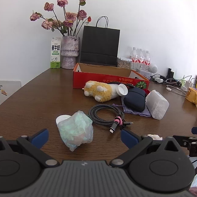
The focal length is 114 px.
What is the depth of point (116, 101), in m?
0.39
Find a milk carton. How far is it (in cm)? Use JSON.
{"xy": [55, 53], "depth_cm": 75.5}
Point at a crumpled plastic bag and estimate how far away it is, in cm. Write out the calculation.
Pixel: (75, 131)
Edges: (60, 135), (92, 125)
Size in pixels = √((92 − 60)² + (135 − 125)²) = 34 px
Real size ≈ 5.7 cm
Distance from the camera = focal length × real size / size in pixels = 114 × 5.7 / 34 = 19.1 cm
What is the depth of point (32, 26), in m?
0.74
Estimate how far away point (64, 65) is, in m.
0.79
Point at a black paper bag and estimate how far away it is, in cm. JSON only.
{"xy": [100, 47], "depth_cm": 71.4}
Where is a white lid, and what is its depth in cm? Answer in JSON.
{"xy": [122, 89], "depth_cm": 36.8}
